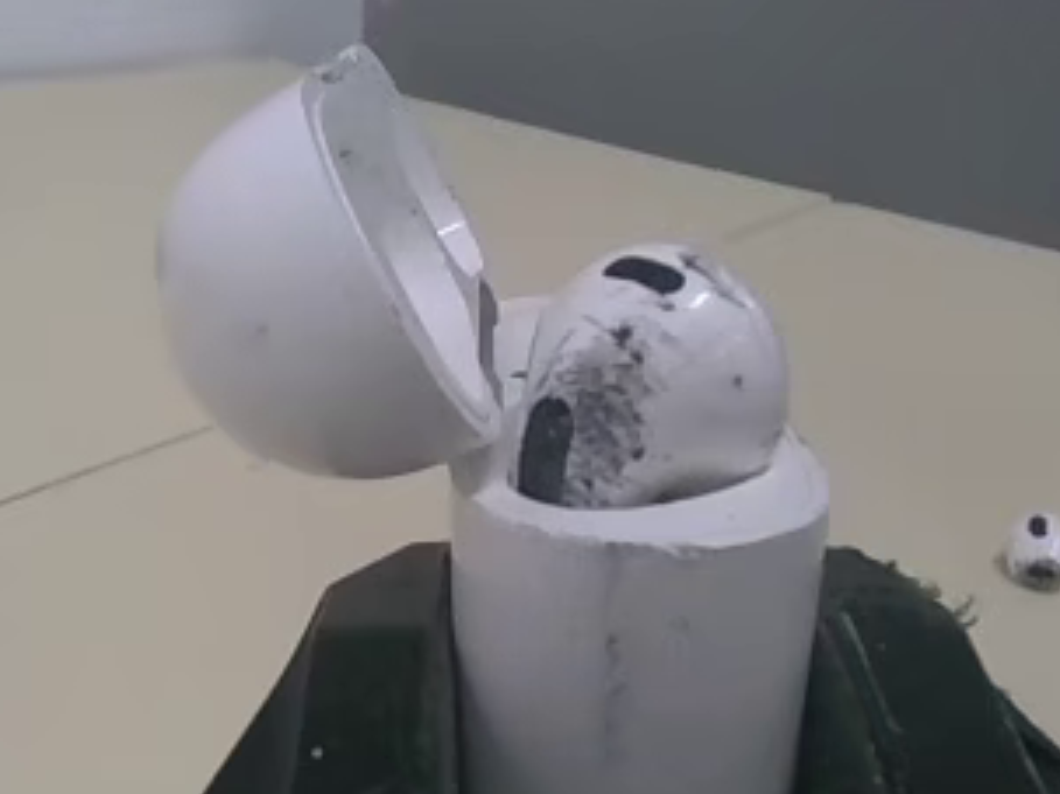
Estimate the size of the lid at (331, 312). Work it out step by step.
Physical size ≈ 2.1 cm
Edge pixels: (238, 125), (410, 469)
Apparent size = √((410 - 238)² + (469 - 125)²) = 385 px
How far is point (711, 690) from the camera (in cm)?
7.1
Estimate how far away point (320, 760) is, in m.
0.067
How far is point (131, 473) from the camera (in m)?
0.299
